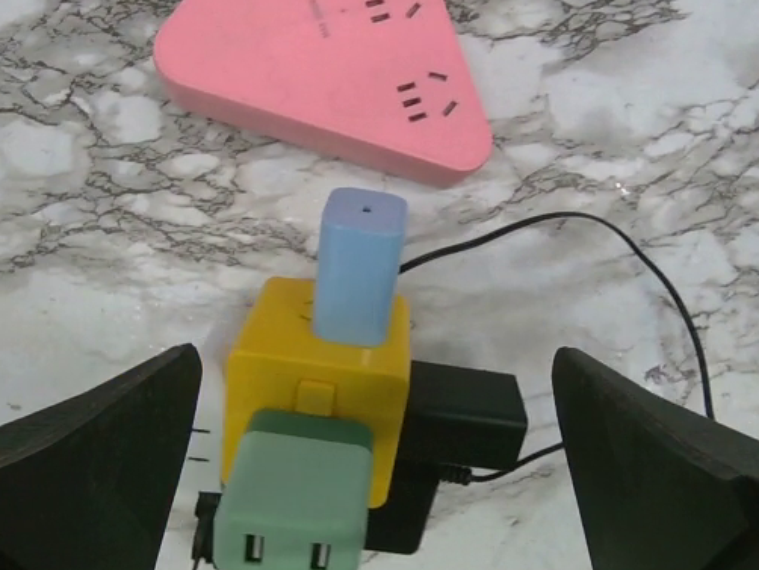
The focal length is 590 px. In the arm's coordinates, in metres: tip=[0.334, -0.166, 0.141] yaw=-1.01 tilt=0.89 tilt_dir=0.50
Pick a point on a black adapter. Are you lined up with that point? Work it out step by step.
Black adapter: at (458, 422)
Spot straight below the gripper: (372, 344)
Error right in the picture ≈ 0.032 m
Error up in the picture ≈ -0.030 m
Picture right, in the arm's axes = (cos(yaw), sin(yaw)) = (cos(-1.01), sin(-1.01)) = (0.532, -0.847)
Picture up, in the arm's axes = (-sin(yaw), cos(yaw)) = (0.847, 0.532)
Move = error right · picture right + error up · picture up = 0.032 · (0.532, -0.847) + (-0.030) · (0.847, 0.532) = (-0.008, -0.043) m
Target = tip + move = (0.334, -0.166) + (-0.008, -0.043) = (0.326, -0.209) m
Length of the move = √((-0.008)² + (-0.043)²) = 0.044 m
Lined up (within 0.02 m)? 0.044 ≥ 0.02, so no
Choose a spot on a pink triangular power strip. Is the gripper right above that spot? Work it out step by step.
Pink triangular power strip: at (322, 37)
Spot straight below the gripper: (372, 344)
Error right in the picture ≈ -0.018 m
Error up in the picture ≈ 0.115 m
Picture right, in the arm's axes = (cos(yaw), sin(yaw)) = (cos(-1.01), sin(-1.01)) = (0.532, -0.847)
Picture up, in the arm's axes = (-sin(yaw), cos(yaw)) = (0.847, 0.532)
Move = error right · picture right + error up · picture up = -0.018 · (0.532, -0.847) + 0.115 · (0.847, 0.532) = (0.088, 0.076) m
Target = tip + move = (0.334, -0.166) + (0.088, 0.076) = (0.422, -0.090) m
Length of the move = √(0.088² + 0.076²) = 0.116 m
Lined up (within 0.02 m)? 0.116 ≥ 0.02, so no
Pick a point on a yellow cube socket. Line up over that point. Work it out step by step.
Yellow cube socket: at (318, 369)
Spot straight below the gripper: (372, 344)
Error right in the picture ≈ -0.018 m
Error up in the picture ≈ -0.008 m
Picture right, in the arm's axes = (cos(yaw), sin(yaw)) = (cos(-1.01), sin(-1.01)) = (0.532, -0.847)
Picture up, in the arm's axes = (-sin(yaw), cos(yaw)) = (0.847, 0.532)
Move = error right · picture right + error up · picture up = -0.018 · (0.532, -0.847) + (-0.008) · (0.847, 0.532) = (-0.016, 0.011) m
Target = tip + move = (0.334, -0.166) + (-0.016, 0.011) = (0.318, -0.155) m
Length of the move = √((-0.016)² + 0.011²) = 0.019 m
Lined up before the move (within 0.02 m)? 0.019 < 0.02, so yes
